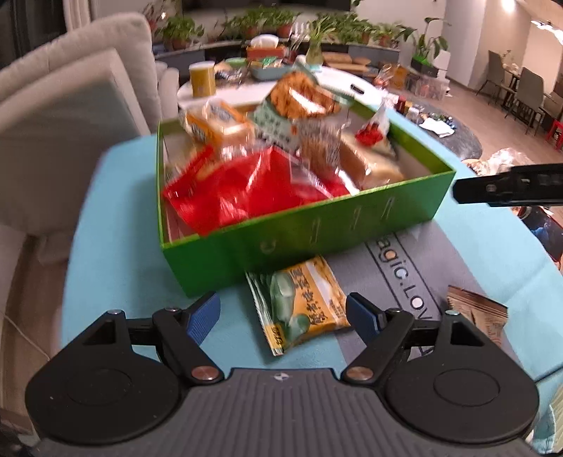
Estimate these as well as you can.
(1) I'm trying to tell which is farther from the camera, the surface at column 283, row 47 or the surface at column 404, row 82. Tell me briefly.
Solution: The surface at column 404, row 82 is more distant.
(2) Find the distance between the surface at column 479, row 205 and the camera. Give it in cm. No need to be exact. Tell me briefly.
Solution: Approximately 29 cm.
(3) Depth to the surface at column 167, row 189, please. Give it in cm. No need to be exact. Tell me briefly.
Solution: Somewhere near 20 cm.
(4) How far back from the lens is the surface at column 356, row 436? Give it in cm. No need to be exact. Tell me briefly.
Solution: Roughly 4 cm.
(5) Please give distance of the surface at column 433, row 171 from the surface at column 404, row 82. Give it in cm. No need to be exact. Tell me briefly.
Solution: It comes to 267 cm.
